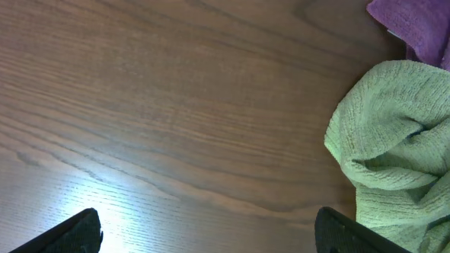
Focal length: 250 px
(1) Side offset from my fingertips to the cloth located at 415,19?
Solution: right by 23.4 cm
(2) if the hand moves 30 cm straight ahead, does it still fall short of the green towel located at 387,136
Return a boolean.
Solution: false
(3) How much up-down offset separates the cloth located at 415,19 from the TCP's approach line in the tool frame?
Solution: up by 7.6 cm
(4) Would the hand remain short of the cloth located at 415,19 following a 30 cm forward move along its axis? Return a boolean.
Solution: false
